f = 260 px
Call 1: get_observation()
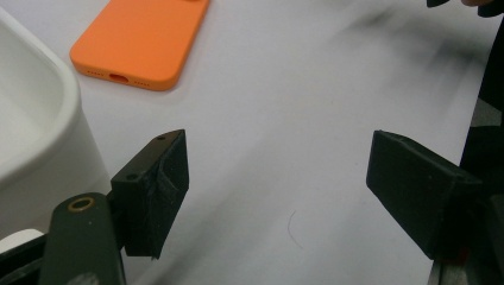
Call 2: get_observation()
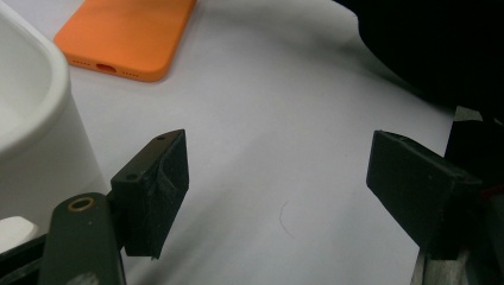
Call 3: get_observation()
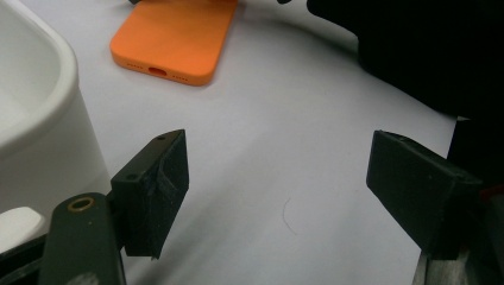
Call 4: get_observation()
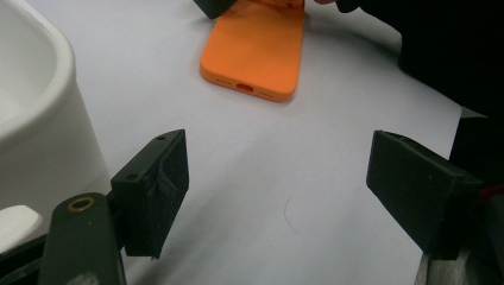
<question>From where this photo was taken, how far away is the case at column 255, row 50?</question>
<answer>20.3 cm</answer>
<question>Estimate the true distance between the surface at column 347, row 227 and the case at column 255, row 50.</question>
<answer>14.4 cm</answer>
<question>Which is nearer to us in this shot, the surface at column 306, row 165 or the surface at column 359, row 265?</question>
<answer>The surface at column 359, row 265</answer>
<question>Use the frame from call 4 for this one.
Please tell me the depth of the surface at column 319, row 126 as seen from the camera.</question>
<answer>19.2 cm</answer>
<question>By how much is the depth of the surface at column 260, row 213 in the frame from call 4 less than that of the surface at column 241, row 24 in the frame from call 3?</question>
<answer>9.7 cm</answer>
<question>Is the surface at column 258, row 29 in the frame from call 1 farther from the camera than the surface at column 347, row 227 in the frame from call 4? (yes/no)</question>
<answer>Yes</answer>
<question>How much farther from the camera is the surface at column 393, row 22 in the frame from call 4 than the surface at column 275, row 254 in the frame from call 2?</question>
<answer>9.8 cm</answer>
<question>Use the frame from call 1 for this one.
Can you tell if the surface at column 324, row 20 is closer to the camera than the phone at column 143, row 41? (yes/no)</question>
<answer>No</answer>
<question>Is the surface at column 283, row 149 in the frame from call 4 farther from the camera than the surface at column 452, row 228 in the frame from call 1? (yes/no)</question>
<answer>Yes</answer>
